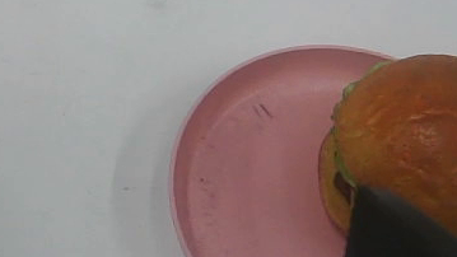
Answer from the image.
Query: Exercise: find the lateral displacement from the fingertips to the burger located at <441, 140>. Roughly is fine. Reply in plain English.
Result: The arm's lateral step to align the jaws with the burger located at <441, 140> is 12 cm to the right.
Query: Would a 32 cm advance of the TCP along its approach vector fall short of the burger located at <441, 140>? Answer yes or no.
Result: no
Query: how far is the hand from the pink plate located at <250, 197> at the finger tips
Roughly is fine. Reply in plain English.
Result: Right now, the pink plate located at <250, 197> is 28 cm from the gripper tips.
